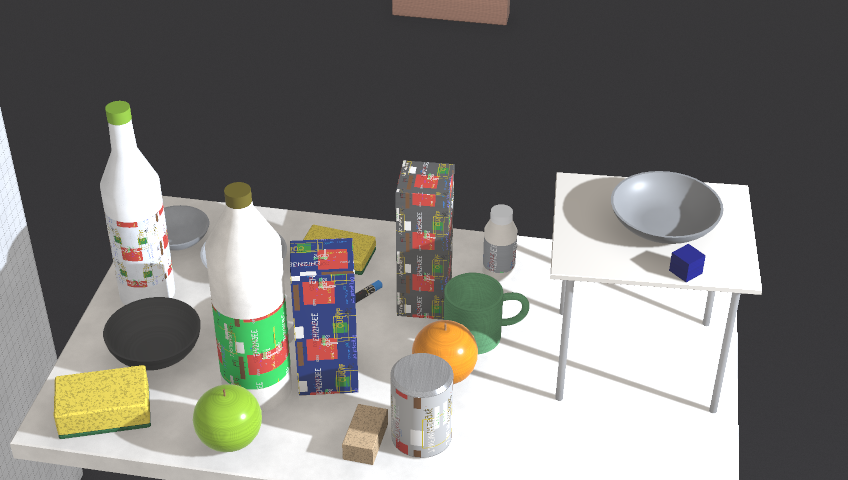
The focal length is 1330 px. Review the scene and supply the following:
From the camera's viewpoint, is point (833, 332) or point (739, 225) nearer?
point (739, 225)

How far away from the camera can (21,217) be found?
2096 mm

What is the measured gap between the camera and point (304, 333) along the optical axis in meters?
1.619

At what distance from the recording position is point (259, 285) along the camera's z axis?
1.539 metres

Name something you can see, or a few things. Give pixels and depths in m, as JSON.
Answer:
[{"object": "box", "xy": [365, 434], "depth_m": 1.594}, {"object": "bowl", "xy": [666, 206], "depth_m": 1.630}]

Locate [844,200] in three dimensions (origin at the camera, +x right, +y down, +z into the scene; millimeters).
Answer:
(997, -94, 3164)

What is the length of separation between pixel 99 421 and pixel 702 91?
231.7cm

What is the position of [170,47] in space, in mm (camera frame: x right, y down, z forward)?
(-704, -535, 3708)

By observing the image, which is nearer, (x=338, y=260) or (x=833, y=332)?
(x=338, y=260)

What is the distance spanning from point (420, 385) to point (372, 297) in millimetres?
311

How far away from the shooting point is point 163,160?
3.279m

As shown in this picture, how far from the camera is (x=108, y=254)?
2.990 m

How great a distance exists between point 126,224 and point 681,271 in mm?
708

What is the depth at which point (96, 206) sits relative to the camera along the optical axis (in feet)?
10.269

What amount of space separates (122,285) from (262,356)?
0.966 ft

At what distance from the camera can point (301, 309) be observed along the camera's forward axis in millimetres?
1595

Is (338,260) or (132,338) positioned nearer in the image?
(338,260)

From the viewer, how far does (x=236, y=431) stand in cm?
156.5
